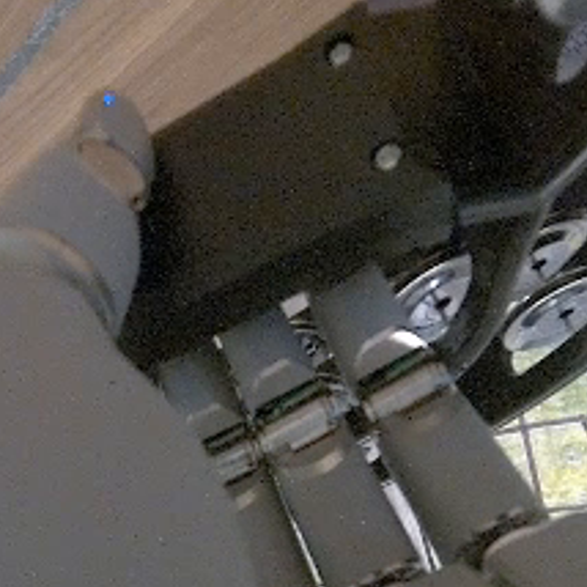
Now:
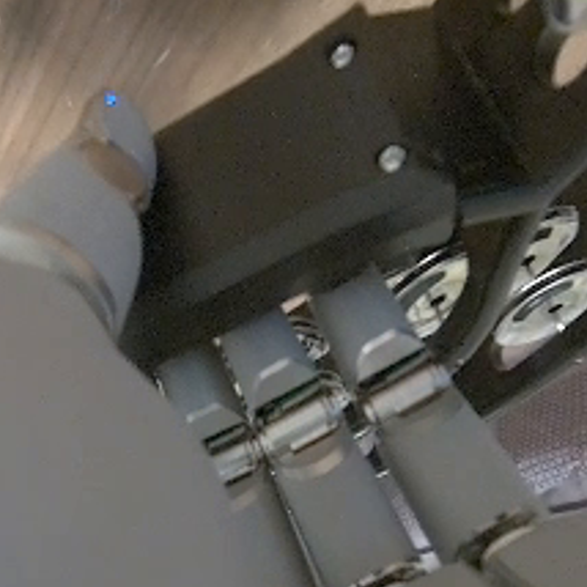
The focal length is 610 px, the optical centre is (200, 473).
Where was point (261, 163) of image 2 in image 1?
moved
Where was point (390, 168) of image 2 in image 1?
moved
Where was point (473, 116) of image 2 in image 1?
moved
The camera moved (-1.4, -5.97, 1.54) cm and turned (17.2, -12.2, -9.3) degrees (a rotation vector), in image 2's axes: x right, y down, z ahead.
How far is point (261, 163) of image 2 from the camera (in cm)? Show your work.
Match in image 1: it moved, so can't triangulate
Depth ≈ 11.4 cm
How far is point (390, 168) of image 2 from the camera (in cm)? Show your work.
Match in image 1: it moved, so can't triangulate
Depth ≈ 10.5 cm
